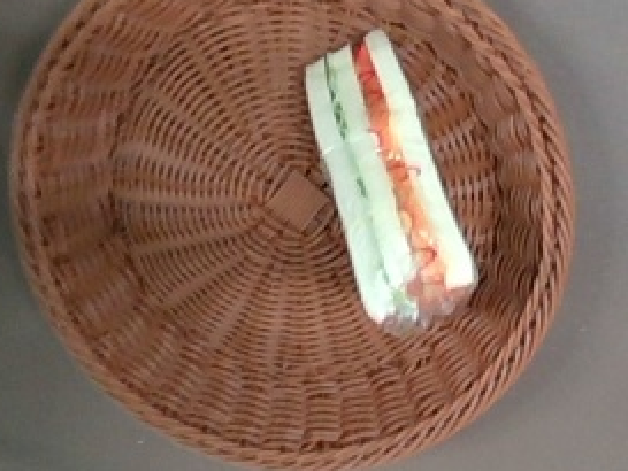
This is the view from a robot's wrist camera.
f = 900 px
Q1. If this photo were placed immediately to the left of another photo, would the sandwich at (415,269) be closer to the join than to this photo's outer edge?
A1. Yes.

Q2. Would it be wrong to call the sandwich at (415,269) the larger one compared with the reddish-brown wicker basket at (180,230)?
A2. Yes.

Q3. Which way should the camera pan to bring the reddish-brown wicker basket at (180,230) to the middle of the frame: right or left?
A3. Left.

Q4. Should I tell someone to clear more table space for the sandwich at (415,269) than for the reddish-brown wicker basket at (180,230)?
A4. No.

